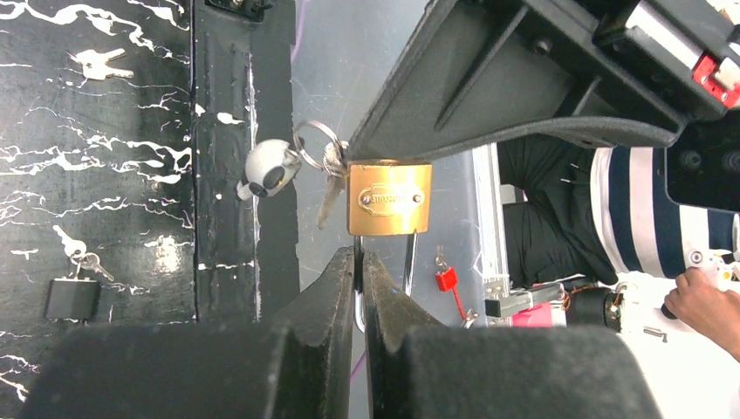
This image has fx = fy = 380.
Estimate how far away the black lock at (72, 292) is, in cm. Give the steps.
True span ≈ 3.3 cm
Edge pixels: (71, 318), (73, 278)
Span in pixels = √((73 - 71)² + (318 - 278)²) = 40 px
Depth = focal length · true span / span in pixels = 380 · 3.3 / 40 = 31.4 cm
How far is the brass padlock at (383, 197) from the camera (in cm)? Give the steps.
True span ≈ 3.0 cm
Edge pixels: (347, 197), (429, 197)
Span in pixels = 429 - 347 = 82 px
Depth = focal length · true span / span in pixels = 380 · 3.0 / 82 = 13.9 cm
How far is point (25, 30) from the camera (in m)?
0.32
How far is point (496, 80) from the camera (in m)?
0.14
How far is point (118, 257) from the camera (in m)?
0.35
